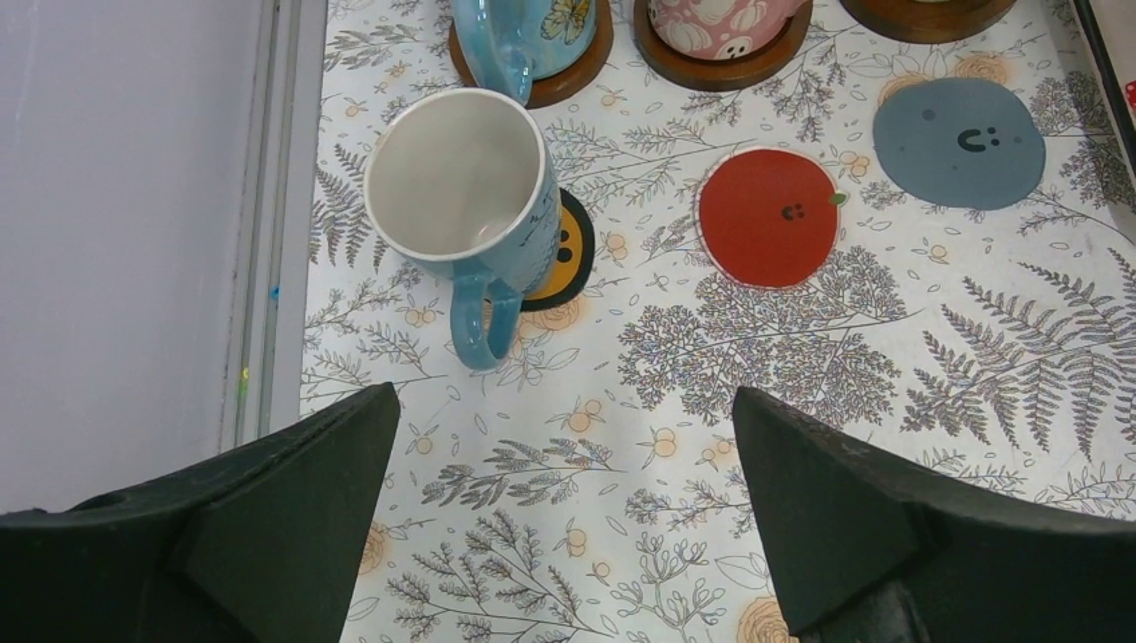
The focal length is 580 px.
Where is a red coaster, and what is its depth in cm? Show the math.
Position in the image: (770, 200)
Opposite edges: (699, 203), (836, 233)
Apparent size = √((836 - 699)² + (233 - 203)²) = 140 px
Physical size ≈ 7.7 cm
Depth = focal length · physical size / apparent size = 580 · 7.7 / 140 = 31.9 cm
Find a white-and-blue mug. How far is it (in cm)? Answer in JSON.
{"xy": [460, 181], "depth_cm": 30.6}
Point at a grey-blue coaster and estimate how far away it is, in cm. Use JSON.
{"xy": [959, 144], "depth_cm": 32.1}
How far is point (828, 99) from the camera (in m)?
0.342
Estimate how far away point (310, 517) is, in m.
0.101
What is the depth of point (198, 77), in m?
0.414
